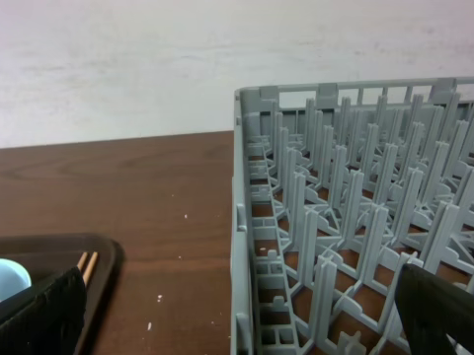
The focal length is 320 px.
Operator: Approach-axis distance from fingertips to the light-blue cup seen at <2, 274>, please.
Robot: About 138 millimeters
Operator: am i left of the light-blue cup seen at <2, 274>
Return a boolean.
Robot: False
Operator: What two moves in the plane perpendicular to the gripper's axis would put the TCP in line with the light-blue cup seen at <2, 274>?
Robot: Left by 198 millimeters; down by 118 millimeters
